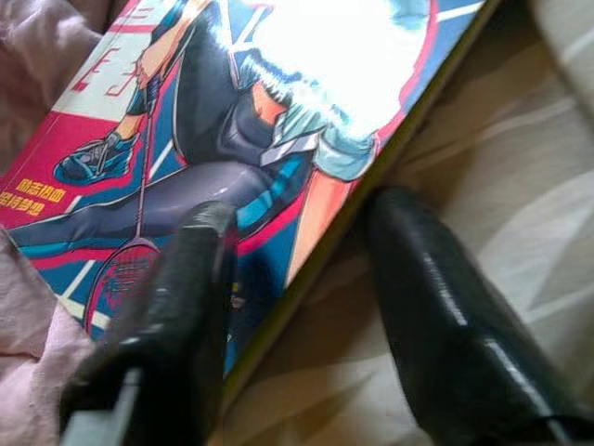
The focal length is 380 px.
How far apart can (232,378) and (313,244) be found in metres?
0.040

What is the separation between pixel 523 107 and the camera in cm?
9.1

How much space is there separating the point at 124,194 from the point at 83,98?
0.054m

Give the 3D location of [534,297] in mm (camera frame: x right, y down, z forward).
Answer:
(48, 16, 75)

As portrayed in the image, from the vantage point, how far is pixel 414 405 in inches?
3.05

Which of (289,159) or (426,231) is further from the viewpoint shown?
(289,159)

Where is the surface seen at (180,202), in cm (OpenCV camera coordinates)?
(-3.9, -0.5, 12.7)

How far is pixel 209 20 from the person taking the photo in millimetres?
142

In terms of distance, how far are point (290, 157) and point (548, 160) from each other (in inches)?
2.55

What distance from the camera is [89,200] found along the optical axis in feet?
0.491

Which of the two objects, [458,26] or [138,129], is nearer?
[458,26]

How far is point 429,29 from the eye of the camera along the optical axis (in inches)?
3.86

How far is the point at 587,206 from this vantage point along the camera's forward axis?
3.05 inches

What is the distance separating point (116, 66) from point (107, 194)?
0.062m

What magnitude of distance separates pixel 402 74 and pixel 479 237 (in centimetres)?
4.9

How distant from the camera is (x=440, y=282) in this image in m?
0.068

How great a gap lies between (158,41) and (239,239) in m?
0.106

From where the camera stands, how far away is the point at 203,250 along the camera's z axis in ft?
0.232

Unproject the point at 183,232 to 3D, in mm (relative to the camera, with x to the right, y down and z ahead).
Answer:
(-23, 3, 76)

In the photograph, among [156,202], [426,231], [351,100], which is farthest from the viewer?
[156,202]

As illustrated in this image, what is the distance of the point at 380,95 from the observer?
10.3 cm

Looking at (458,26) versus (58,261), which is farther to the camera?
(58,261)

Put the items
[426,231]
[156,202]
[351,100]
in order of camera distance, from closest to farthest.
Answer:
[426,231] < [351,100] < [156,202]
